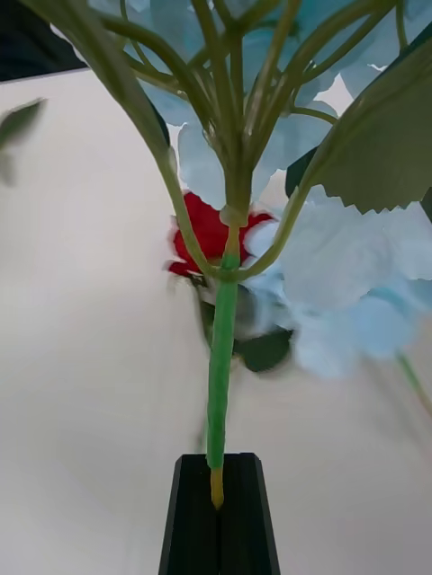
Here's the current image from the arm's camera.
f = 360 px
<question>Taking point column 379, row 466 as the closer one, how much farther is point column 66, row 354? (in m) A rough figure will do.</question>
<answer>Point column 66, row 354 sits 0.13 m further back.</answer>
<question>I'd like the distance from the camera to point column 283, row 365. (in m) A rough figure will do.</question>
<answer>Estimated at 0.29 m.</answer>
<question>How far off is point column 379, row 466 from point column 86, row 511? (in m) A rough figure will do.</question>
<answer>0.27 m</answer>
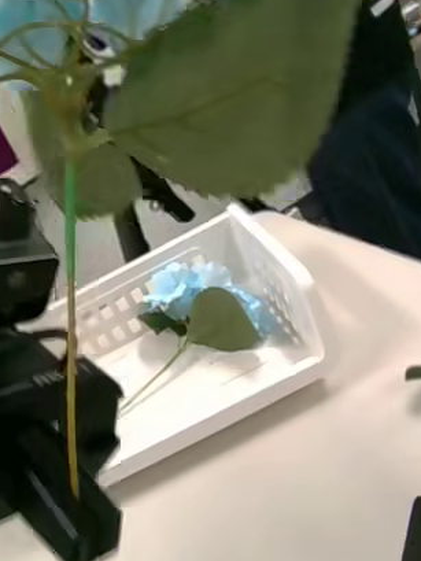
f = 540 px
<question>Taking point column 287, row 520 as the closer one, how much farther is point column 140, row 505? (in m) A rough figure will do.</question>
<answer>Point column 140, row 505 sits 0.07 m further back.</answer>
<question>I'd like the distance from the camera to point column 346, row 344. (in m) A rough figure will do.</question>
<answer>Estimated at 0.62 m.</answer>
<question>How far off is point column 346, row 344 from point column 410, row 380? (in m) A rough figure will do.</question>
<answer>0.09 m</answer>
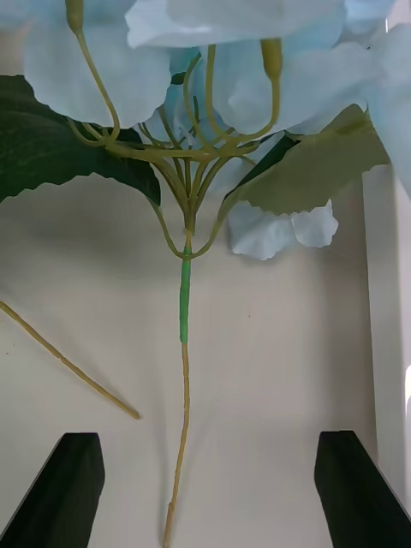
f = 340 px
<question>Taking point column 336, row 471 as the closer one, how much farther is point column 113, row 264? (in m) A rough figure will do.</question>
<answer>Point column 113, row 264 sits 0.09 m further back.</answer>
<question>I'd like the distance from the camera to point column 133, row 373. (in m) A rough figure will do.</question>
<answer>Estimated at 0.20 m.</answer>
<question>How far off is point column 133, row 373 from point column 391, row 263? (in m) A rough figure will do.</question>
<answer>0.15 m</answer>
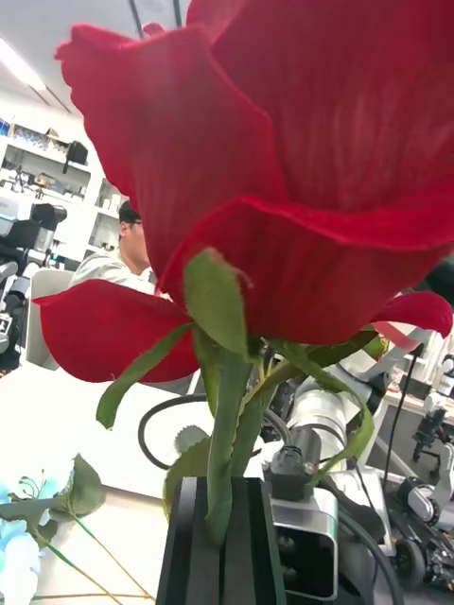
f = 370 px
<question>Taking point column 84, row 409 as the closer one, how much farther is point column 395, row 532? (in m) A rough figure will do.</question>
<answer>Point column 395, row 532 sits 1.10 m further back.</answer>
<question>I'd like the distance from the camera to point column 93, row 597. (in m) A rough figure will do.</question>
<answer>Estimated at 0.46 m.</answer>
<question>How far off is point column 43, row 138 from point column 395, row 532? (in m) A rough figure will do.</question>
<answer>5.63 m</answer>
